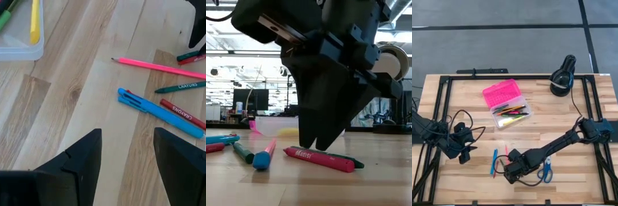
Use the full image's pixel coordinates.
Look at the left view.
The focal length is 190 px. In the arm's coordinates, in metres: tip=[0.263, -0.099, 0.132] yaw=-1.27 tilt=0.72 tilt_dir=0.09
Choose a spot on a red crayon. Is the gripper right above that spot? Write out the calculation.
Red crayon: pixel (186, 114)
Where the gripper would land: (100, 156)
Gap right in the image ≈ 0.122 m
Gap up in the image ≈ 0.059 m
Image right, in the arm's axes = (cos(yaw), sin(yaw)) = (cos(-1.27), sin(-1.27)) = (0.296, -0.955)
Image up, in the arm's axes = (-sin(yaw), cos(yaw)) = (0.955, 0.296)
Move = gap right × image right + gap up × image up = 0.122 × (0.296, -0.955) + 0.059 × (0.955, 0.296) = (0.092, -0.099) m
New position = tip + move = (0.263, -0.099) + (0.092, -0.099) = (0.355, -0.198) m
Distance to move = √(0.092² + (-0.099)²) = 0.135 m
Lined up (within 0.02 m)? 0.135 ≥ 0.02, so no
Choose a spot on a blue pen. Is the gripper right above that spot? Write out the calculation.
Blue pen: pixel (160, 110)
Where the gripper would land: (100, 156)
Gap right in the image ≈ 0.080 m
Gap up in the image ≈ 0.062 m
Image right, in the arm's axes = (cos(yaw), sin(yaw)) = (cos(-1.27), sin(-1.27)) = (0.296, -0.955)
Image up, in the arm's axes = (-sin(yaw), cos(yaw)) = (0.955, 0.296)
Move = gap right × image right + gap up × image up = 0.080 × (0.296, -0.955) + 0.062 × (0.955, 0.296) = (0.083, -0.058) m
New position = tip + move = (0.263, -0.099) + (0.083, -0.058) = (0.346, -0.157) m
Distance to move = √(0.083² + (-0.058)²) = 0.101 m
Lined up (within 0.02 m)? 0.101 ≥ 0.02, so no
